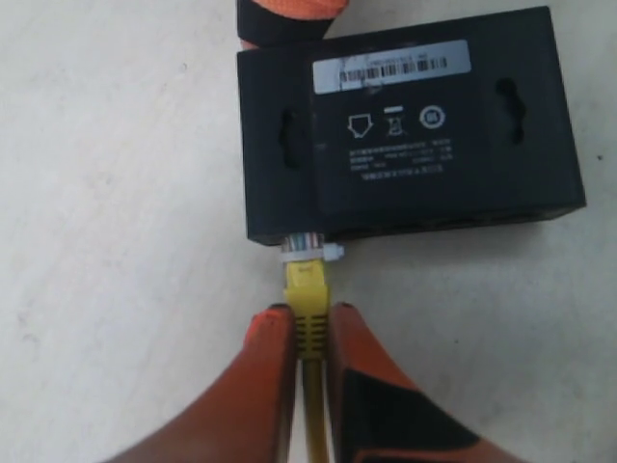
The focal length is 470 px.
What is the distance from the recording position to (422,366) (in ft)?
0.430

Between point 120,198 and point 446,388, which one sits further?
point 120,198

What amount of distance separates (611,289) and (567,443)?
0.043 metres

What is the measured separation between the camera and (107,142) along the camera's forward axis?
0.541ft

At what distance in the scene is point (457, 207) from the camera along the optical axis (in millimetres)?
117

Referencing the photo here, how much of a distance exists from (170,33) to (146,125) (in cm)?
3.9

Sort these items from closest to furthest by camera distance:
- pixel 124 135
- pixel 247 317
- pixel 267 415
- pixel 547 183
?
pixel 267 415
pixel 547 183
pixel 247 317
pixel 124 135

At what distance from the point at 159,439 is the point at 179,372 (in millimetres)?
78

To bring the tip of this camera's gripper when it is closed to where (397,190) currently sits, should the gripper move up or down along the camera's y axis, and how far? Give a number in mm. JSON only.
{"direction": "up", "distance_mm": 37}

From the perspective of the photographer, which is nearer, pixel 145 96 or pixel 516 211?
pixel 516 211

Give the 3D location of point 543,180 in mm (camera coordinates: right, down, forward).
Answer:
(57, -7, 116)

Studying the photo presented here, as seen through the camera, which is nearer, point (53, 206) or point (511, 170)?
point (511, 170)

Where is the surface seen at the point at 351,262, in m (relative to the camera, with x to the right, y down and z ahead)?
(0.013, 0.016, 0.142)

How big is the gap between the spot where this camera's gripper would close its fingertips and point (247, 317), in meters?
0.028

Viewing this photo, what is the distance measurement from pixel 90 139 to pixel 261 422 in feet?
0.432

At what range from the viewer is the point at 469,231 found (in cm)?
14.1

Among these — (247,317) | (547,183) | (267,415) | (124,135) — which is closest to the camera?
(267,415)

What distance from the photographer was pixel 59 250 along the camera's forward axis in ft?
0.504

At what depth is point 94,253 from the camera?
0.499ft

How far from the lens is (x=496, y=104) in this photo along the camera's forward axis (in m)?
0.122

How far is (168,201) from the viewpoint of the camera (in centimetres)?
15.6

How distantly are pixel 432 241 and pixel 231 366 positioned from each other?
0.255 feet

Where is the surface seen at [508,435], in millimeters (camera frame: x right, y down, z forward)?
(52, 58, 124)

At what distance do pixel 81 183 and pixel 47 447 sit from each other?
8.0 centimetres

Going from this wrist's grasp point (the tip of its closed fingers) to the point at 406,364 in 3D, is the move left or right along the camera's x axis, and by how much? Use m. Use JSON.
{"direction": "right", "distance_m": 0.026}

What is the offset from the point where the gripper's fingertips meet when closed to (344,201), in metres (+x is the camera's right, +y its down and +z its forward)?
(0.008, -0.034, 0.001)

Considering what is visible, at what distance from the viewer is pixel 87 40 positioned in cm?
18.0
